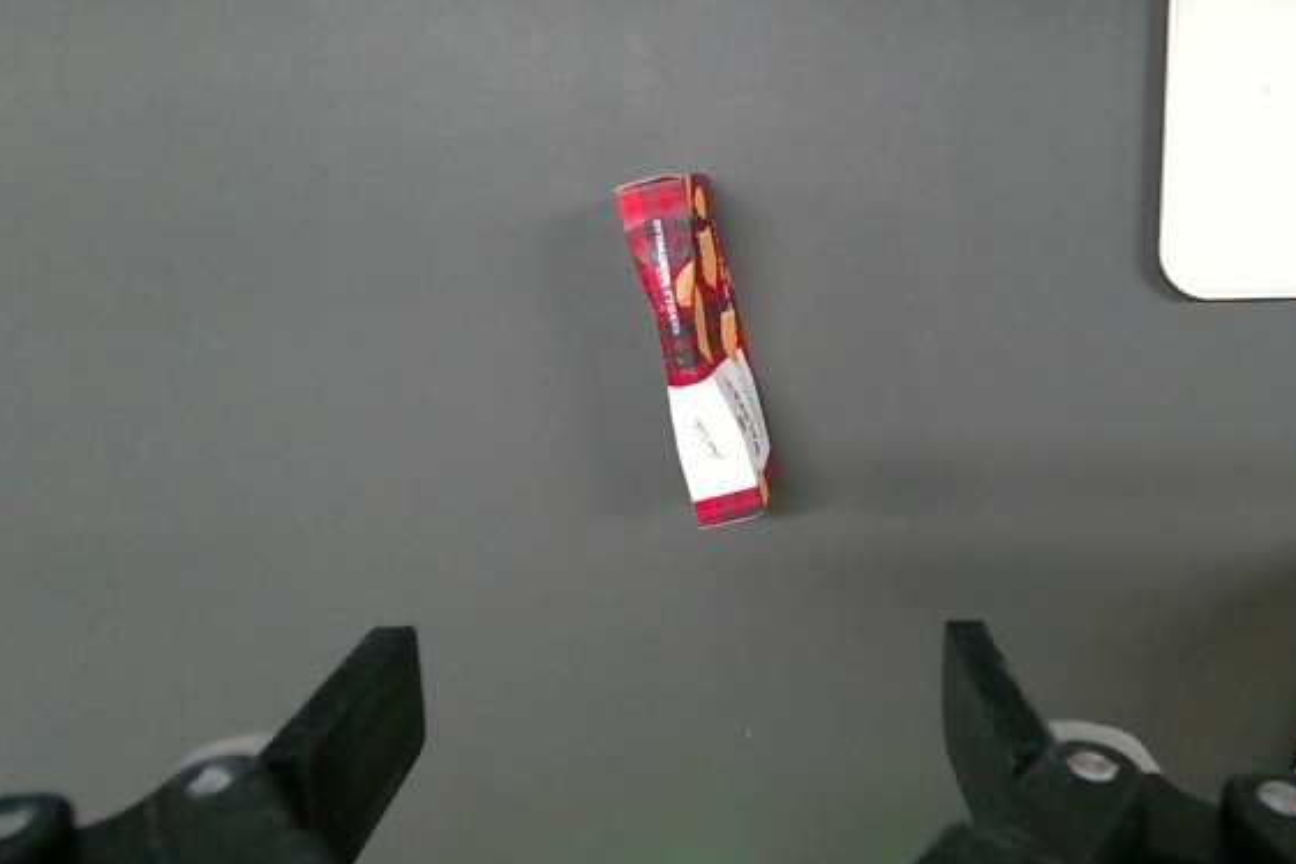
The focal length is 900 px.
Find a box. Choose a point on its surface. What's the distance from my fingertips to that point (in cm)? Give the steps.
Where the fingertips would meet: pixel (674, 629), depth ~ 16.3 cm
Box: pixel (671, 227), depth ~ 54.0 cm
Ahead = object depth - fingertip depth = 54.0 - 16.3 = 37.7 cm
Right of the fingertips ~ -3.0 cm
Down from the fingertips ~ -12.2 cm
Straight-line distance = sqrt(ahead**2 + right**2 + down**2) = sqrt(37.7**2 + (-3.0)**2 + (-12.2)**2) = 39.7 cm
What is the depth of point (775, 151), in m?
0.607
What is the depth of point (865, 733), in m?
0.666
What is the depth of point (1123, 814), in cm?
9.5
